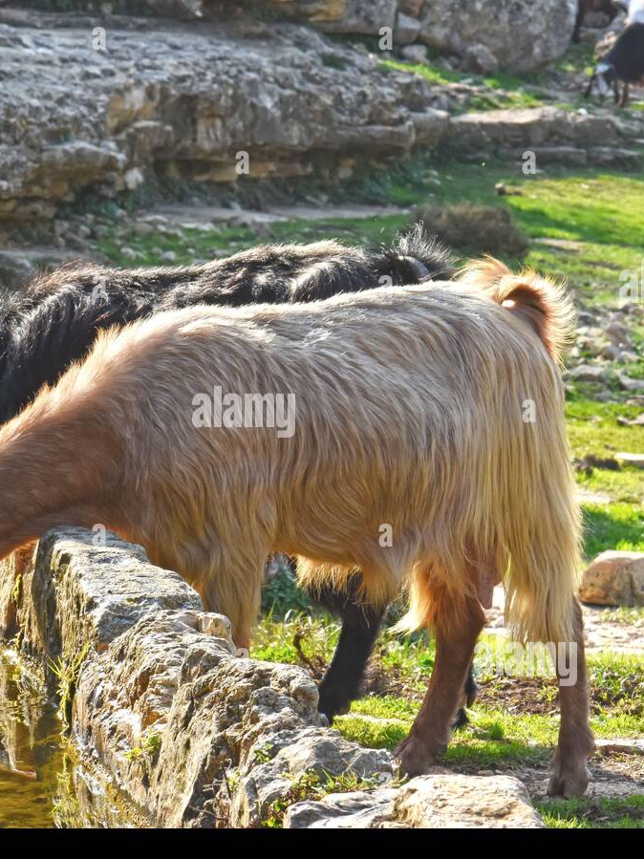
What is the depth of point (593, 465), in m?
13.008
